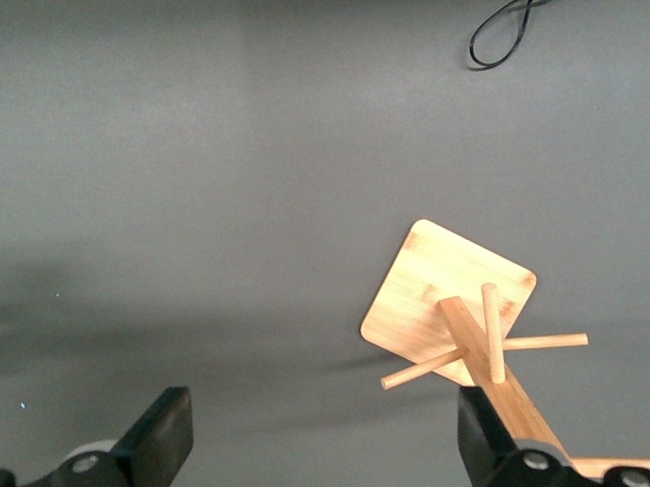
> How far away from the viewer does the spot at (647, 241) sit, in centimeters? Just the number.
51.3
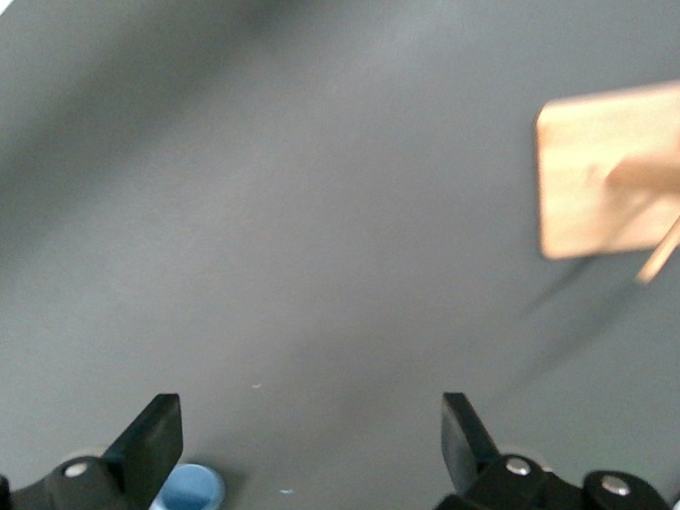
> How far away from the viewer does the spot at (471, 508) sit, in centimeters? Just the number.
8.6
